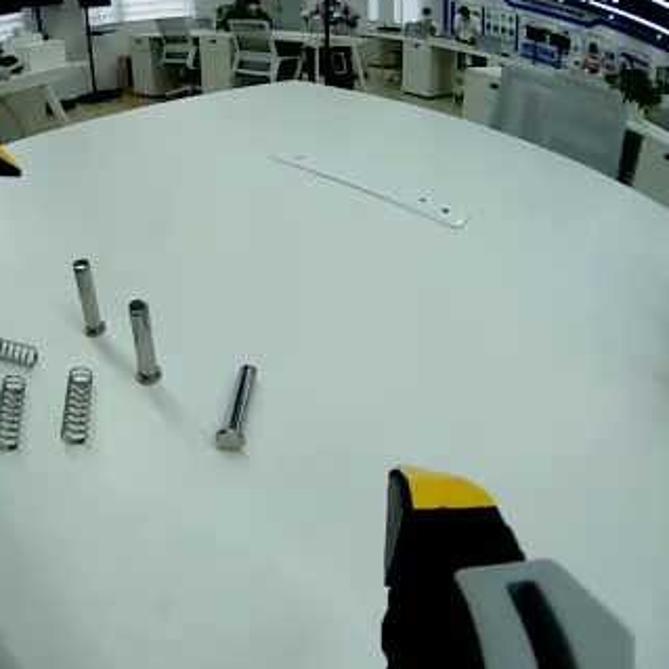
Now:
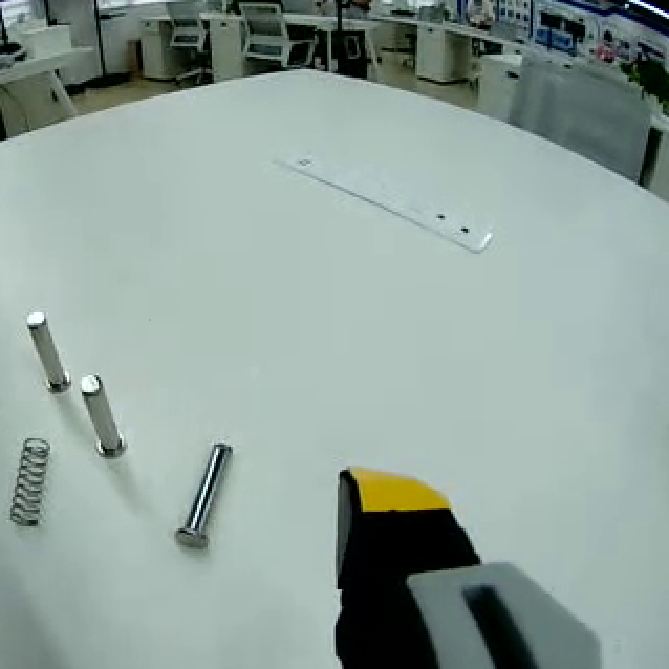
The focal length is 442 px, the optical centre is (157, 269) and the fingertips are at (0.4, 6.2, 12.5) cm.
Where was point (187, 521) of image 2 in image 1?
[224, 425]
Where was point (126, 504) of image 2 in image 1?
[166, 420]
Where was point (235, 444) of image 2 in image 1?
[258, 364]
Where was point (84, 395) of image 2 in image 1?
[134, 314]
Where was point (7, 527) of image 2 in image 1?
[58, 445]
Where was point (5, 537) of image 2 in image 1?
[55, 456]
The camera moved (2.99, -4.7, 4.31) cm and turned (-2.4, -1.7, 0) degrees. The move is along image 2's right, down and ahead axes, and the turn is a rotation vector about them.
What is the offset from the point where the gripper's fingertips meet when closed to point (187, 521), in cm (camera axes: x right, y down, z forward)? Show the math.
Match in image 1: (224, 425)
Lens distortion: too large to triangulate
Depth: about 19.4 cm
Right of the camera: about 1.5 cm
Down from the camera: about 12.5 cm
Offset = (right, down, depth) - fingertips = (1.5, 12.5, 19.4) - (0.4, 6.2, 12.5) = (1.1, 6.3, 6.9) cm
Between the fingers? no
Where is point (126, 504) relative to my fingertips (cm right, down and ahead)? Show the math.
Match in image 1: (166, 420)
Lens distortion: too large to triangulate
Depth: about 21.2 cm
Right of the camera: about -1.6 cm
Down from the camera: about 12.5 cm
Offset = (right, down, depth) - fingertips = (-1.6, 12.5, 21.2) - (0.4, 6.2, 12.5) = (-2.0, 6.3, 8.7) cm
Between the fingers? no
